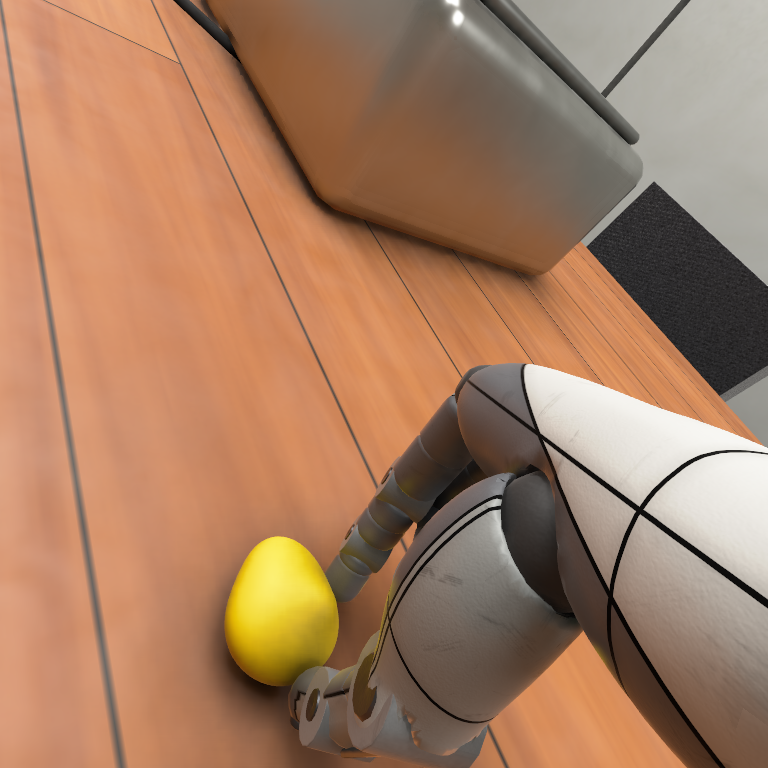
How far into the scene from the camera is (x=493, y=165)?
0.442 meters

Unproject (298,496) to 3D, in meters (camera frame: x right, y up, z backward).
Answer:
(-0.037, -0.049, -0.217)

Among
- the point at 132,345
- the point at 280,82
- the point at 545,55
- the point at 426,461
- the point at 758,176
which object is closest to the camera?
the point at 426,461

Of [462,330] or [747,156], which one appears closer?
[462,330]

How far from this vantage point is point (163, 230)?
278 mm

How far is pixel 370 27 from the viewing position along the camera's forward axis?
0.356 meters

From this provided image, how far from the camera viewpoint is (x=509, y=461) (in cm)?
9.7

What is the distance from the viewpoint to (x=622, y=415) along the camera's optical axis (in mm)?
82

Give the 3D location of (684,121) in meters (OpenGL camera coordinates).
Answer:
(1.010, 0.882, -1.660)

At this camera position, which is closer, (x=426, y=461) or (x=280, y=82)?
(x=426, y=461)

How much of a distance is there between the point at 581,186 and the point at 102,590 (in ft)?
1.794

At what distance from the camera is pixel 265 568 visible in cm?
15.5

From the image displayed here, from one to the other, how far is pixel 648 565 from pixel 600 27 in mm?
2400

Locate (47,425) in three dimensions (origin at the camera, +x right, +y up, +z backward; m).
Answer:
(-0.118, -0.015, -0.173)

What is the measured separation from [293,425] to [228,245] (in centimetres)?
13.4

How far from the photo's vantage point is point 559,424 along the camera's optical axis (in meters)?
0.089

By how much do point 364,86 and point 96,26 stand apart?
0.222 metres

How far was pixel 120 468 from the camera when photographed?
179 millimetres

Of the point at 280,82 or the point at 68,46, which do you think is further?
the point at 280,82

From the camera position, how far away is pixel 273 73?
0.449 metres

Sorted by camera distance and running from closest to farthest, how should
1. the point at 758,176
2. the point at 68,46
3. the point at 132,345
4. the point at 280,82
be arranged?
the point at 132,345 < the point at 68,46 < the point at 280,82 < the point at 758,176

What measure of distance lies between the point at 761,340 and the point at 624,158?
0.734 meters

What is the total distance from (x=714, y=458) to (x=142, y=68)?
0.473 m
